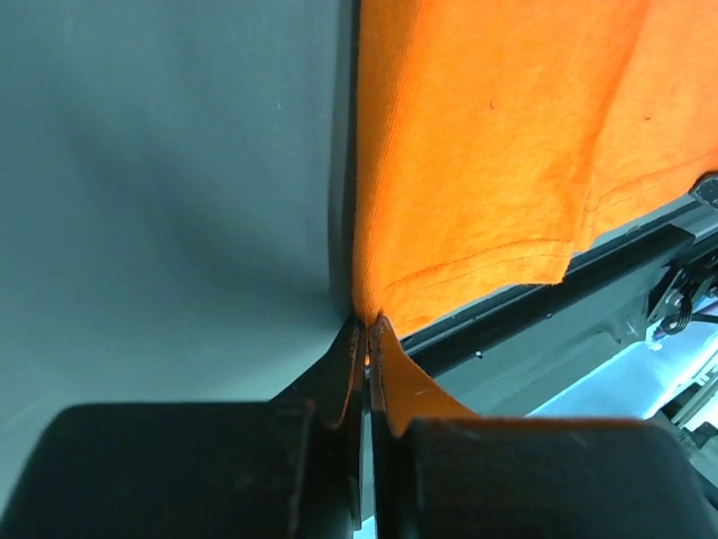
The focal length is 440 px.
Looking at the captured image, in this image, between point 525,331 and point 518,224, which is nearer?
point 518,224

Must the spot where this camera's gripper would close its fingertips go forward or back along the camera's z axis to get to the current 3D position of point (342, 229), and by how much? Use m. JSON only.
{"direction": "back", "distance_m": 0.030}

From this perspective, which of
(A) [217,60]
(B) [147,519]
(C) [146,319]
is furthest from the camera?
(C) [146,319]

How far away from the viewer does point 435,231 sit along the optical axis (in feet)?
0.45

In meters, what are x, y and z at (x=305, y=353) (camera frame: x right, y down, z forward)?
(-0.020, 0.028, 0.146)

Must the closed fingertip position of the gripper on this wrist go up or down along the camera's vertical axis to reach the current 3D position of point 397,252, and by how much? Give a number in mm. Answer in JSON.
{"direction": "up", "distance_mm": 25}

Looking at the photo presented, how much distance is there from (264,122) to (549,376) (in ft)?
0.92

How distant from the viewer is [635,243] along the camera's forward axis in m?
0.28

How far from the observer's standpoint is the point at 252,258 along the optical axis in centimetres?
11.0

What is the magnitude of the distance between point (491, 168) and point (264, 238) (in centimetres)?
7.2

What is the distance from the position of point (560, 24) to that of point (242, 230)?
0.318ft

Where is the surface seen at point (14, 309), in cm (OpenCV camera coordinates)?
(-7.0, 0.8, 8.6)

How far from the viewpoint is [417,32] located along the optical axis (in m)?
0.09

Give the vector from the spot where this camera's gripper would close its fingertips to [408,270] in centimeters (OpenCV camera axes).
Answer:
(1.3, -1.9, -0.9)

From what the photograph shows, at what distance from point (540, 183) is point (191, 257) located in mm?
114

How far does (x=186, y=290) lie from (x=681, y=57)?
179mm

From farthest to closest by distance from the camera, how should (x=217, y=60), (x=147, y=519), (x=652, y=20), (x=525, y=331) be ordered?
(x=525, y=331)
(x=652, y=20)
(x=217, y=60)
(x=147, y=519)

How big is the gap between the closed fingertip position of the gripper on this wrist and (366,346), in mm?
34

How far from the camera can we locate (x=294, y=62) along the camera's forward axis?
0.09 m

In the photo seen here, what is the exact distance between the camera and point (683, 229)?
0.30 m

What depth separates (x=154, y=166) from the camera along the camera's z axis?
8.4 centimetres

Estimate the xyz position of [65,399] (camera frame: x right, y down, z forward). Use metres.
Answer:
(-0.073, 0.031, 0.106)

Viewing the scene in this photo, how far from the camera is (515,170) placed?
138 mm

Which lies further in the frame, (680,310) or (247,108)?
(680,310)

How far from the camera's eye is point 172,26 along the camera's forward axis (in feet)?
0.24

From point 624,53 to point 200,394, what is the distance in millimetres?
166

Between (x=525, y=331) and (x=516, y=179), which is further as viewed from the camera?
(x=525, y=331)
